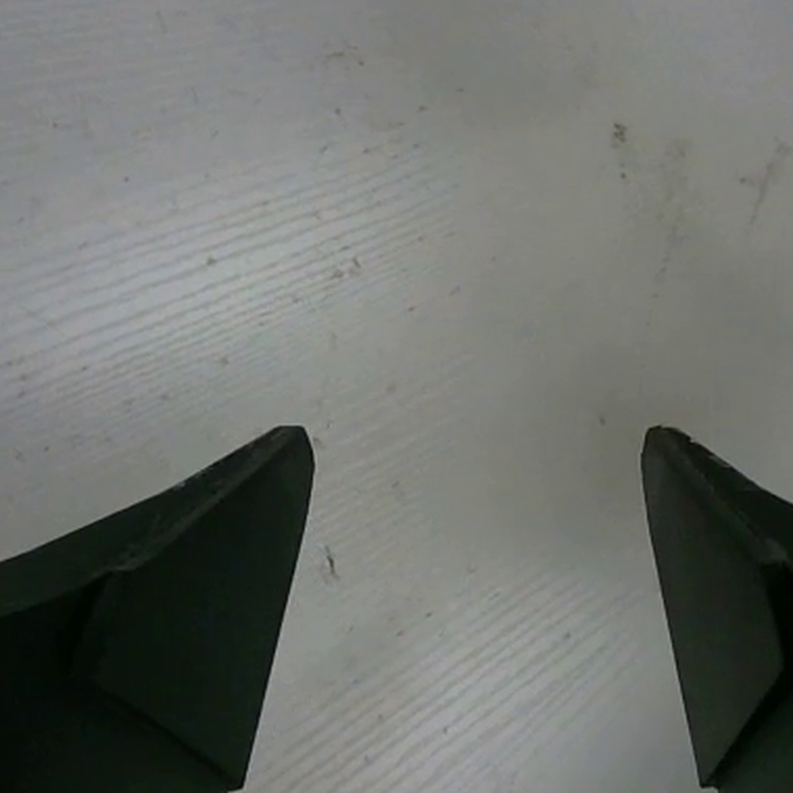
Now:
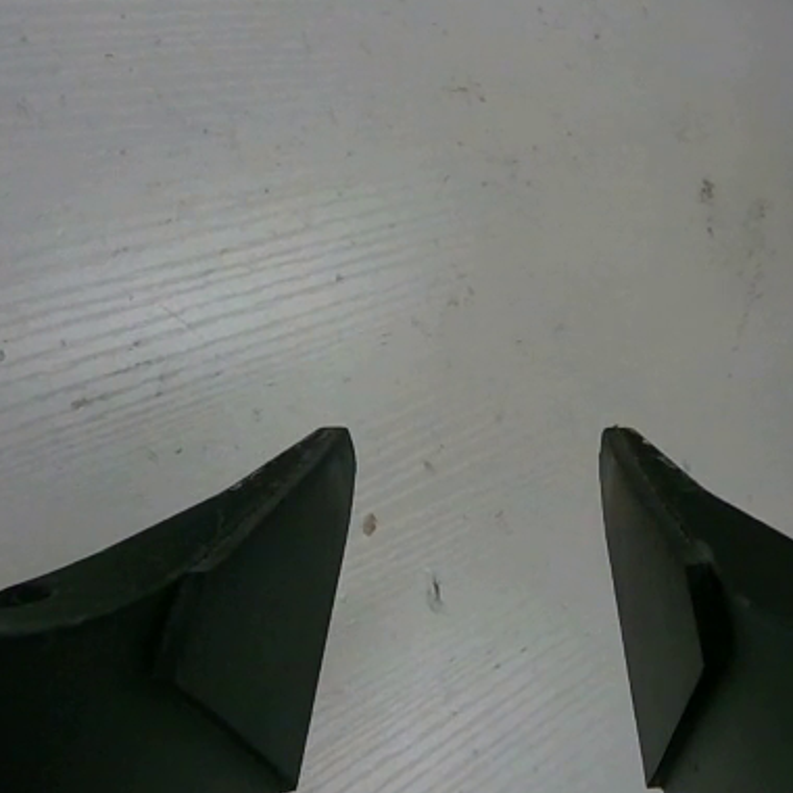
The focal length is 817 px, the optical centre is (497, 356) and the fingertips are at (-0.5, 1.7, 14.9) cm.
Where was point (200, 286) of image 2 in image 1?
[59, 283]
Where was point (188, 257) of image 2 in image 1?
[45, 255]
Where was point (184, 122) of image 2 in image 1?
[31, 117]
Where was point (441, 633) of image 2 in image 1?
[337, 604]
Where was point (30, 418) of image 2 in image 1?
out of view
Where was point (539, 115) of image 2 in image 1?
[426, 73]
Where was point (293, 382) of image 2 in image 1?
[165, 370]
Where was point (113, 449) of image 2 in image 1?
out of view
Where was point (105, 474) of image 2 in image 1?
out of view
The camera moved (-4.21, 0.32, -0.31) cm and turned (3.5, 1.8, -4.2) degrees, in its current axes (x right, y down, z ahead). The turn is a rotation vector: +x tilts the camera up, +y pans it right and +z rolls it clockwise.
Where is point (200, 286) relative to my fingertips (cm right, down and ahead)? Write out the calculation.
Match in image 1: (59, 283)
Lens distortion: small
Corrected for the turn = (59, 283) rotated by (-3.5, -1.8, 4.2) degrees = (32, 299)
Disparity in x = 32 - 200 = -168 px
Pixels from centre = 32 - 497 = -465 px
Depth = (focal length * move right - pixels from centre * move ahead) / disparity = (817 * (-4.21) - (-465) * (-0.31)) / (-168) = (-3439.57 - 144.15) / (-168) = -3583.72 / (-168) = 21.3 cm
Right of the camera = (x - centre x) * depth / focal length = (200 - 497) * 21.3 / 817 = -7.7 cm
Down from the camera = (y - centre y) * depth / focal length = (286 - 356) * 21.3 / 817 = -1.8 cm
Offset = (right, down, depth) - fingertips = (-7.7, -1.8, 21.3) - (-0.5, 1.7, 14.9) = (-7.2, -3.5, 6.4) cm
Would the fingertips close on that exact spot? no
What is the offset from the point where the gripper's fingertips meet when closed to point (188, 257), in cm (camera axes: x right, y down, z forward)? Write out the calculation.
Match in image 1: (45, 255)
Lens distortion: small
Corrected for the turn = (45, 255) rotated by (-3.5, -1.8, 4.2) degrees = (21, 270)
Disparity in x = 21 - 188 = -167 px
Pixels from centre = 21 - 497 = -476 px
Depth = (focal length * move right - pixels from centre * move ahead) / disparity = (817 * (-4.21) - (-476) * (-0.31)) / (-167) = (-3439.57 - 147.56) / (-167) = -3587.13 / (-167) = 21.5 cm
Right of the camera = (x - centre x) * depth / focal length = (188 - 497) * 21.5 / 817 = -8.1 cm
Down from the camera = (y - centre y) * depth / focal length = (257 - 356) * 21.5 / 817 = -2.6 cm
Offset = (right, down, depth) - fingertips = (-8.1, -2.6, 21.5) - (-0.5, 1.7, 14.9) = (-7.6, -4.3, 6.6) cm
Would the fingertips close on that exact spot? no
